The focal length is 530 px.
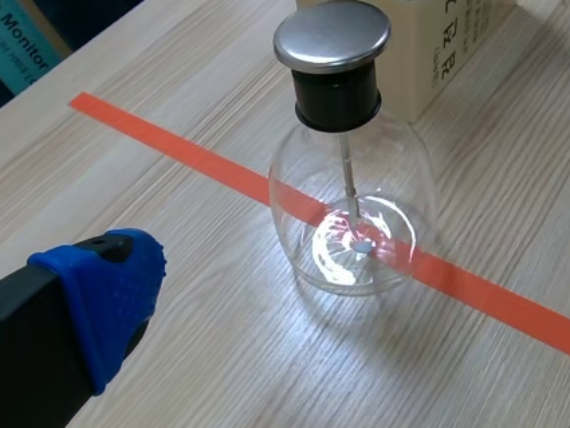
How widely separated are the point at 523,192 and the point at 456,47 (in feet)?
0.417

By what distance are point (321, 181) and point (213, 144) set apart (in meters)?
0.181

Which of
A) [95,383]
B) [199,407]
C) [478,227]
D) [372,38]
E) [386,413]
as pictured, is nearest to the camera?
[95,383]

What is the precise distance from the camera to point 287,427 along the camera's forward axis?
27.5 cm

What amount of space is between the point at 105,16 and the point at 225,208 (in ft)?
1.134

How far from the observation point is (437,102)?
393 millimetres

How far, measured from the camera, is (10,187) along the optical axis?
17.36 inches

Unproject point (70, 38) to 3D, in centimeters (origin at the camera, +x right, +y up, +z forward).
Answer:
(-22.3, 18.4, 57.6)

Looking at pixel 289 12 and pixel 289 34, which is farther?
pixel 289 12

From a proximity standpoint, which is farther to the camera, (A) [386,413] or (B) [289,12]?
(B) [289,12]

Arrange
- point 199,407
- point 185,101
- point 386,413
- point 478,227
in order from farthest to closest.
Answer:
point 185,101 → point 478,227 → point 199,407 → point 386,413

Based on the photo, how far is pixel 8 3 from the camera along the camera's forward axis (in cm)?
55.2

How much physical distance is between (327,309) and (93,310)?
22.9 centimetres

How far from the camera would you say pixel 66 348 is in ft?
0.291

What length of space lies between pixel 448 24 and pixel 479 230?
146 mm

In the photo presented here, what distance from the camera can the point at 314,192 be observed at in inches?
10.28

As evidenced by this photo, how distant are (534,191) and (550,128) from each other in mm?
59

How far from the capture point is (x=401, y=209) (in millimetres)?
269

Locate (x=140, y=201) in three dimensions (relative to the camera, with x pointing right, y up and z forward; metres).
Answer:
(-0.105, 0.009, 0.398)

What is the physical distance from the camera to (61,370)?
8.7 centimetres

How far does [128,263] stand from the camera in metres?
0.101

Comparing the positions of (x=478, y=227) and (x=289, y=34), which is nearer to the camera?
(x=289, y=34)

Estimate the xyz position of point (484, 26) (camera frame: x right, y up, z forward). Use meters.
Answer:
(0.159, 0.150, 0.411)
